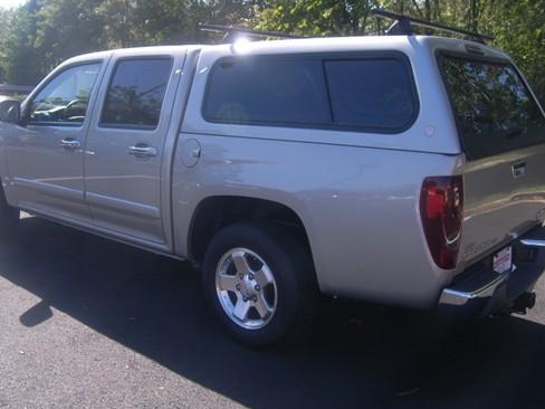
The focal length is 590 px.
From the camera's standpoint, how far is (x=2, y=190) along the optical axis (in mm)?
5775

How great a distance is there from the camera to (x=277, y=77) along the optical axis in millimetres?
3619

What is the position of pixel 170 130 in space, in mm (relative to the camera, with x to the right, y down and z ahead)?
(-700, -509, 3984)

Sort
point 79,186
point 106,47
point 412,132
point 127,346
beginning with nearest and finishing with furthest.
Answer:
1. point 412,132
2. point 127,346
3. point 79,186
4. point 106,47

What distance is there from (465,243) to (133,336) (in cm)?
221

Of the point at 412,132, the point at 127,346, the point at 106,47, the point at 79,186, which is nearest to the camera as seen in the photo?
the point at 412,132

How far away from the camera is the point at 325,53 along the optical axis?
338 cm

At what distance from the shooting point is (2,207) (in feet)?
19.0

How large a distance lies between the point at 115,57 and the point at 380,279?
9.22ft

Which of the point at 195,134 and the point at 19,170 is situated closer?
the point at 195,134

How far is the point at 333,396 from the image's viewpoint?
3.25m

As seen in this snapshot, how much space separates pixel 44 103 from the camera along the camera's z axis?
17.1 feet

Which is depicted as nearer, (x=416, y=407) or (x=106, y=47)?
(x=416, y=407)

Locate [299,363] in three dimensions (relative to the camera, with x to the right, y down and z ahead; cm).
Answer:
(16, 96, 359)

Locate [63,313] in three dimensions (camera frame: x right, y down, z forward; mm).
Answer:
(-1522, 790, 4261)

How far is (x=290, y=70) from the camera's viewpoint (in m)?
3.55

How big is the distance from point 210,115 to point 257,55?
0.50 m

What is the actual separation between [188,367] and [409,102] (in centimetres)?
200

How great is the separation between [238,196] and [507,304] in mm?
1671

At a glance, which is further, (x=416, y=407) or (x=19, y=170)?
(x=19, y=170)

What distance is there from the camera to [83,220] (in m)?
4.88

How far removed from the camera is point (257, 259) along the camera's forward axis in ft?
12.1

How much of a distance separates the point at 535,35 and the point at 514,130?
23.0 feet
